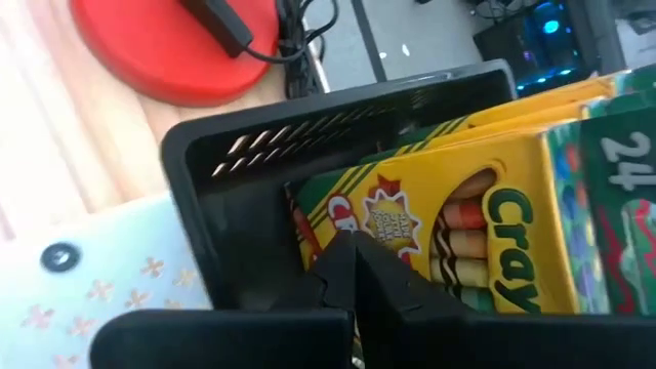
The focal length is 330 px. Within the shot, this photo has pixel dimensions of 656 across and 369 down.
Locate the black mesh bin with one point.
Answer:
(219,154)

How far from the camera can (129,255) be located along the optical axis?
0.107 m

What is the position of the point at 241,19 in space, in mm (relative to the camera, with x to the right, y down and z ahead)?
(-58, -115, 228)

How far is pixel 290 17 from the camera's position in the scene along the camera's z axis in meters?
0.267

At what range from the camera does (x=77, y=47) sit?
0.220 meters

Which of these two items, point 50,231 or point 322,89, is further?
point 322,89

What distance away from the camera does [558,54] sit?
1810mm

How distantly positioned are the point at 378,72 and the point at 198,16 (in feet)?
4.567

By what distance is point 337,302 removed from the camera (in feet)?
0.201

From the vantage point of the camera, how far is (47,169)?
0.671 feet

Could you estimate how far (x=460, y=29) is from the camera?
1930 millimetres

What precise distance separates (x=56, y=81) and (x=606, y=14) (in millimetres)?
2383

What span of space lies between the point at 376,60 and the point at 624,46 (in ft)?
4.886

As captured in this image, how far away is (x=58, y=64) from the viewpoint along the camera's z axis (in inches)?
8.39

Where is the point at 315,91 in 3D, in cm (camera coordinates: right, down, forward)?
(-0.8, -8.0, 28.1)

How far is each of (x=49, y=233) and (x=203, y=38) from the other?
0.186m

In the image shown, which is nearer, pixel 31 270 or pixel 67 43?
pixel 31 270

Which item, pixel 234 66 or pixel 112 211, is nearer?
pixel 112 211
